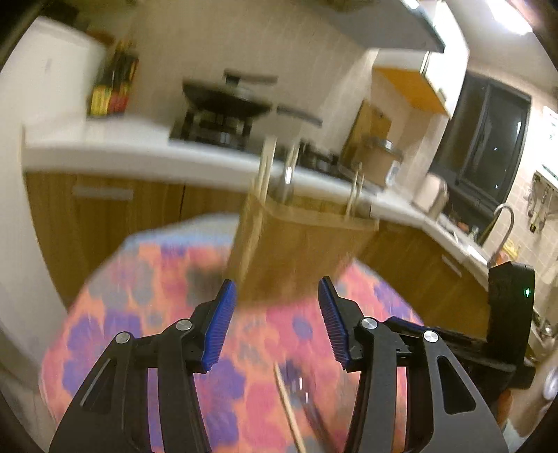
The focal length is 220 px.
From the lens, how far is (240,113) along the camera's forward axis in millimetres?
555

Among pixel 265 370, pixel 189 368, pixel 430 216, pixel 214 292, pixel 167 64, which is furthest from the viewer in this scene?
pixel 430 216

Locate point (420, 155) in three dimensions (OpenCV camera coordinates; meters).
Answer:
(1.038, -0.557, 1.247)

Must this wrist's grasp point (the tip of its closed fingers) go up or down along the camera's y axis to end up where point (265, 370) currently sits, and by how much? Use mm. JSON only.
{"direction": "down", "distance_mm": 119}

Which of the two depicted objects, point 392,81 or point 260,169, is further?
point 392,81

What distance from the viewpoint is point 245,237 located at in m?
0.233

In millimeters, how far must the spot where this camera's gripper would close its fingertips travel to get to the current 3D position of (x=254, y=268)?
103

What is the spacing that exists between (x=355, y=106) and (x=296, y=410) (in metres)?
1.355

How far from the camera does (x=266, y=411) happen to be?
15.7 centimetres

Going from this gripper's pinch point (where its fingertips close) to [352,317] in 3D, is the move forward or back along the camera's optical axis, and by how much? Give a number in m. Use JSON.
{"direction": "back", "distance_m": 0.045}

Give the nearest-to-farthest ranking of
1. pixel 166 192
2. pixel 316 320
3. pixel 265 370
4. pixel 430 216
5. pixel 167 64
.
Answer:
pixel 265 370 < pixel 316 320 < pixel 166 192 < pixel 167 64 < pixel 430 216

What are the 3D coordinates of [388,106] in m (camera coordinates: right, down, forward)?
(0.739, -0.843, 1.133)

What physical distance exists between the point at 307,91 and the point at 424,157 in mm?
1027

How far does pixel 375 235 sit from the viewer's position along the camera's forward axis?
0.804m

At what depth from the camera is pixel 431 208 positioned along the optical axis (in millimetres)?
982

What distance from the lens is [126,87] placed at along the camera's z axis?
483mm

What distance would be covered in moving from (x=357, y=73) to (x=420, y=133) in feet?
2.172

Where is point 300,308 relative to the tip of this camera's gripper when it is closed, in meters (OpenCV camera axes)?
(0.032, 0.079, 0.170)

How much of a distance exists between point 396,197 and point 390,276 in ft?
1.455

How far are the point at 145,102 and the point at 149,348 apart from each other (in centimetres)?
97.0

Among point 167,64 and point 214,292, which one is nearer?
point 214,292

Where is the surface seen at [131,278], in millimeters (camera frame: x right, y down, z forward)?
(-187, 60, 220)

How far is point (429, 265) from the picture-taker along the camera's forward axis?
876 mm

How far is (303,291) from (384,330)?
23.3cm

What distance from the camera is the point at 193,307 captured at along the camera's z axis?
23.2 centimetres

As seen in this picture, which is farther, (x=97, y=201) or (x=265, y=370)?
(x=97, y=201)

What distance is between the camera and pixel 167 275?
253 millimetres
